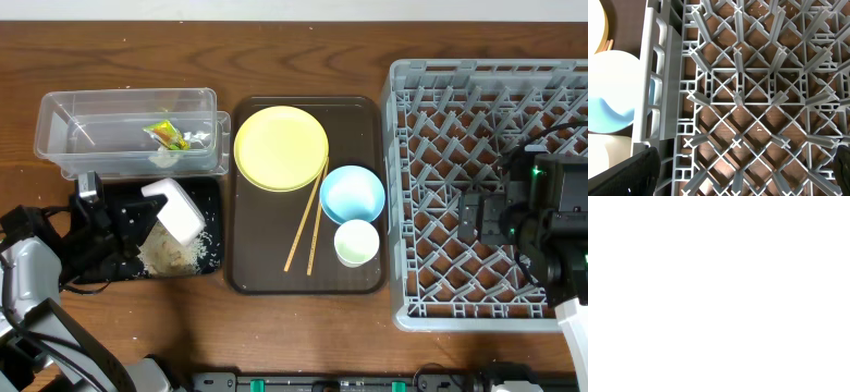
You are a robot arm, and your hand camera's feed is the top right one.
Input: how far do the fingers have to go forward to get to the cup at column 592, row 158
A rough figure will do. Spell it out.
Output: Nine centimetres.
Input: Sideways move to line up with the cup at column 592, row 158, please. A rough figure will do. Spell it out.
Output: Eighteen centimetres left.
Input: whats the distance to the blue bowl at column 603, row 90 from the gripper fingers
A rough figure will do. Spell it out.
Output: Thirty centimetres.
